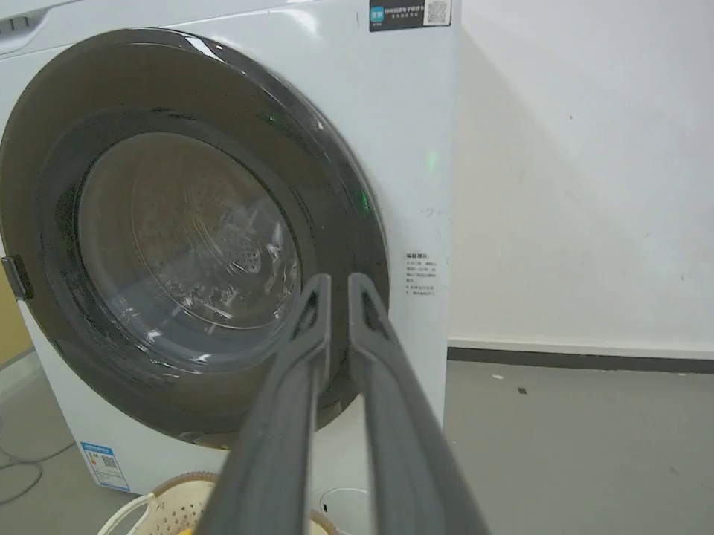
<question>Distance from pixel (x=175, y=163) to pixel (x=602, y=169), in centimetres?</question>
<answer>80.7 centimetres.</answer>
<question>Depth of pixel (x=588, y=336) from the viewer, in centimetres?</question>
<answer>91.2 centimetres.</answer>
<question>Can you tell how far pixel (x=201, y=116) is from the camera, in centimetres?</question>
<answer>33.0 centimetres.</answer>
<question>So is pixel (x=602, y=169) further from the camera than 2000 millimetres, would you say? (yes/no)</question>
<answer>No.</answer>
